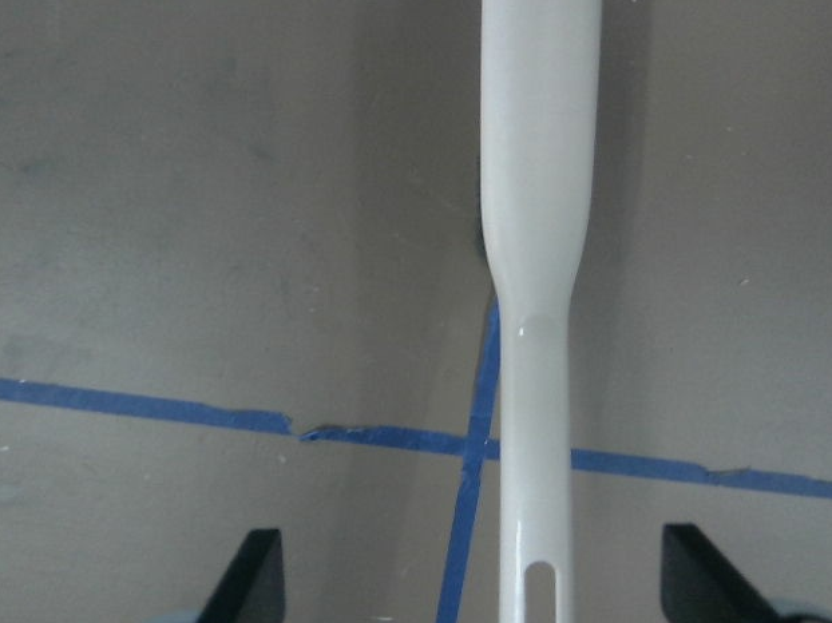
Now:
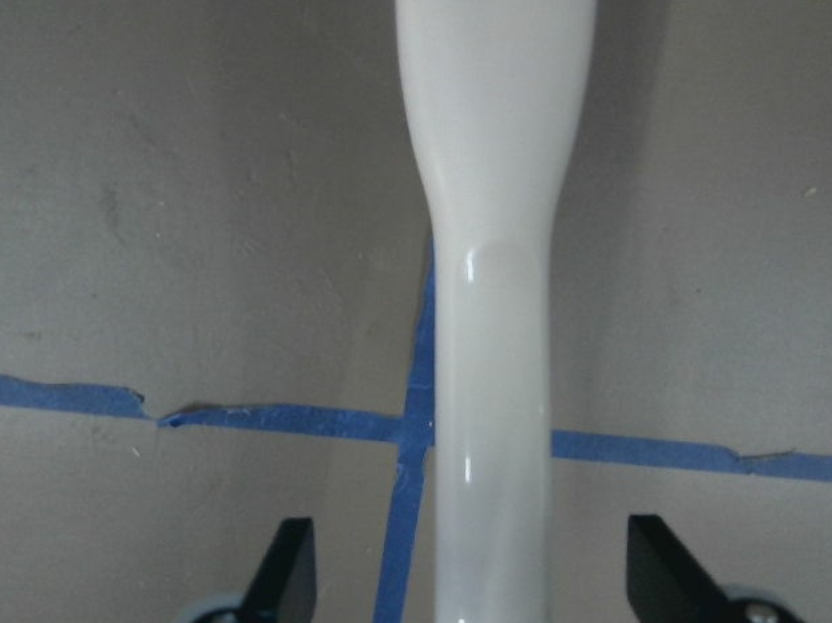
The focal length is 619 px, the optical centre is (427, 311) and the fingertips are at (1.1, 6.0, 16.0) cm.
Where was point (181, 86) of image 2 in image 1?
[334, 217]
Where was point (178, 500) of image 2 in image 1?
[308, 495]
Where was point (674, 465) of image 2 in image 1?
[662, 477]
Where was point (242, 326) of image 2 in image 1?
[361, 371]
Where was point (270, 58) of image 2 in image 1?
[391, 200]
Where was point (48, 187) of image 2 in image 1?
[246, 279]
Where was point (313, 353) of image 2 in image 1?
[407, 390]
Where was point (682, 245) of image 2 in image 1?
[658, 318]
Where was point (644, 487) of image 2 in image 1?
[640, 493]
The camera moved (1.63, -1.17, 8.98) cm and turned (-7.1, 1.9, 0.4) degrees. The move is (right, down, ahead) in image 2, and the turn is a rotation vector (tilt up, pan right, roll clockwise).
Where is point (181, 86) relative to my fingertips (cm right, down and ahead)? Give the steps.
In image 1: (334, 217)
Lens distortion: small
Corrected for the turn = (334, 217) rotated by (7.1, -1.9, -0.4) degrees = (309, 137)
Disparity in x = 309 - 181 = 128 px
Pixels from centre = 309 - 427 = -118 px
Depth = (focal length * move right - pixels from centre * move ahead) / disparity = (619 * 1.63 - (-118) * 8.98) / 128 = (1008.97 - (-1059.64)) / 128 = 2068.61 / 128 = 16.2 cm
Right of the camera = (x - centre x) * depth / focal length = (181 - 427) * 16.2 / 619 = -6.4 cm
Down from the camera = (y - centre y) * depth / focal length = (86 - 311) * 16.2 / 619 = -5.9 cm
Offset = (right, down, depth) - fingertips = (-6.4, -5.9, 16.2) - (1.1, 6.0, 16.0) = (-7.5, -11.9, 0.2) cm
Between the fingers? no
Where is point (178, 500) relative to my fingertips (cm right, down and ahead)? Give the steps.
In image 1: (308, 495)
Lens distortion: small
Corrected for the turn = (308, 495) rotated by (7.1, -1.9, -0.4) degrees = (291, 416)
Disparity in x = 291 - 178 = 113 px
Pixels from centre = 291 - 427 = -136 px
Depth = (focal length * move right - pixels from centre * move ahead) / disparity = (619 * 1.63 - (-136) * 8.98) / 113 = (1008.97 - (-1221.28)) / 113 = 2230.25 / 113 = 19.7 cm
Right of the camera = (x - centre x) * depth / focal length = (178 - 427) * 19.7 / 619 = -7.9 cm
Down from the camera = (y - centre y) * depth / focal length = (500 - 311) * 19.7 / 619 = 6.0 cm
Offset = (right, down, depth) - fingertips = (-7.9, 6.0, 19.7) - (1.1, 6.0, 16.0) = (-9.0, 0.0, 3.7) cm
Between the fingers? no
